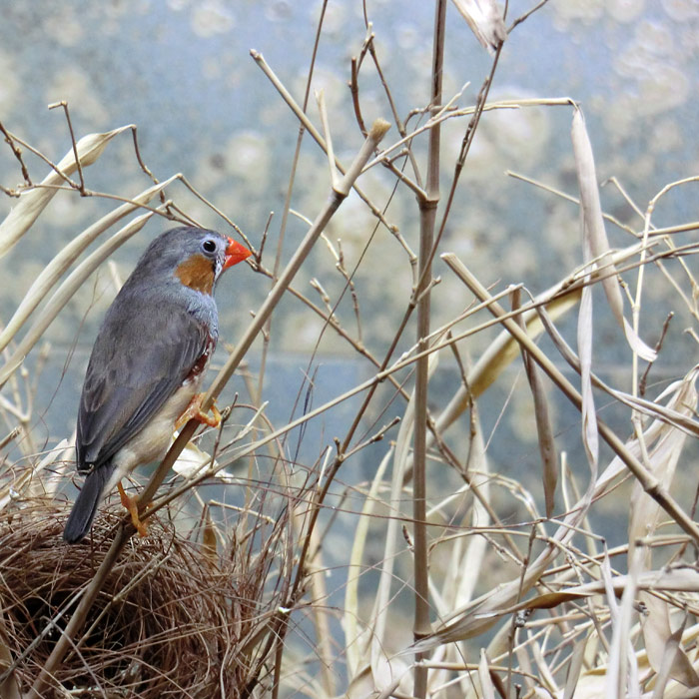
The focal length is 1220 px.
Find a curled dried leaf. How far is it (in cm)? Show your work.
Pixel: (599, 231)
Edges: (575, 109), (643, 358)
Size in the image = √((643 - 575)² + (358 - 109)²) = 258 px
Actual size ≈ 6.9 cm
Depth = focal length × actual size / size in the image = 1220 × 6.9 / 258 = 32.6 cm
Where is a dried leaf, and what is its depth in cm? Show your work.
Pixel: (587, 372)
Edges: (583, 241), (593, 478)
Size in the image = √((593 - 583)² + (478 - 241)²) = 237 px
Actual size ≈ 6.1 cm
Depth = focal length × actual size / size in the image = 1220 × 6.1 / 237 = 31.4 cm
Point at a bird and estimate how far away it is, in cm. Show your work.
Pixel: (147, 363)
Edges: (78, 540), (204, 229)
Size in the image = √((204 - 78)² + (540 - 229)²) = 336 px
Actual size ≈ 11.4 cm
Depth = focal length × actual size / size in the image = 1220 × 11.4 / 336 = 41.4 cm
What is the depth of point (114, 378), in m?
0.405
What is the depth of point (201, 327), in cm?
42.9
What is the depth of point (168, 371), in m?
0.409
